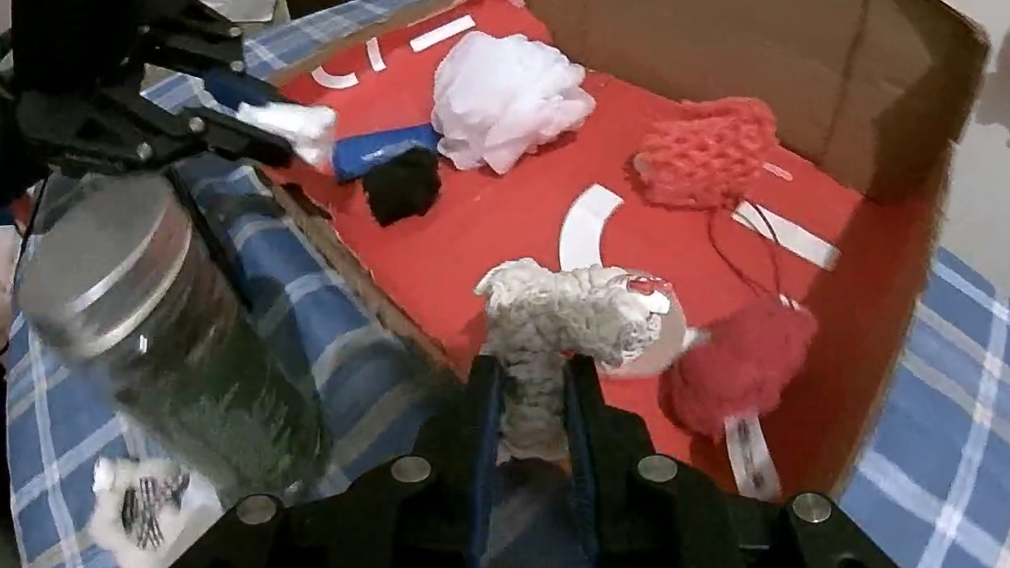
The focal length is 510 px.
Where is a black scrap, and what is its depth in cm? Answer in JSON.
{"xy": [403, 196], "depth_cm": 26.1}
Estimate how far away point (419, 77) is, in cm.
35.7
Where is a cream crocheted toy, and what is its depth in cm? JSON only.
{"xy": [574, 318], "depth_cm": 11.8}
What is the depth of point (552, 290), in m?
0.131
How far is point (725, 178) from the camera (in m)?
0.254
